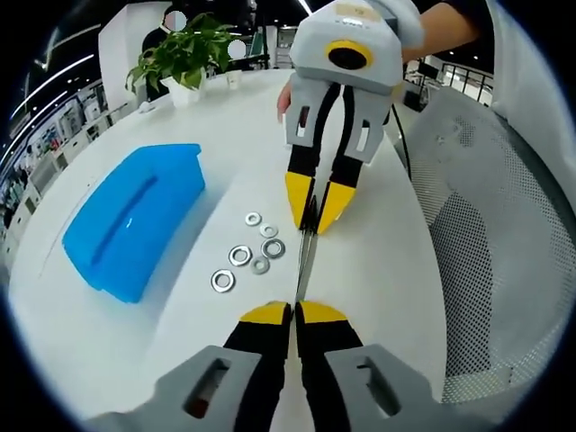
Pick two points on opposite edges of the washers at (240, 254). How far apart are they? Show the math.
True size ≈ 1.9 cm
Edge pixels: (231, 264), (248, 247)
Apparent size = √((248 - 231)² + (264 - 247)²) = 24 px
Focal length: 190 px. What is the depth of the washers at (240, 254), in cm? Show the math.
Depth = focal length · true size / apparent size = 190 · 1.9 / 24 = 15.0 cm
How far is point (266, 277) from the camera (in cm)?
13.7
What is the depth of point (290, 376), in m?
0.089
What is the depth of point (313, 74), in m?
0.108
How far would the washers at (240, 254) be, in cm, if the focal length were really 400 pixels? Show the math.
Depth = focal length · true size / apparent size = 400 · 1.9 / 24 = 31.7 cm
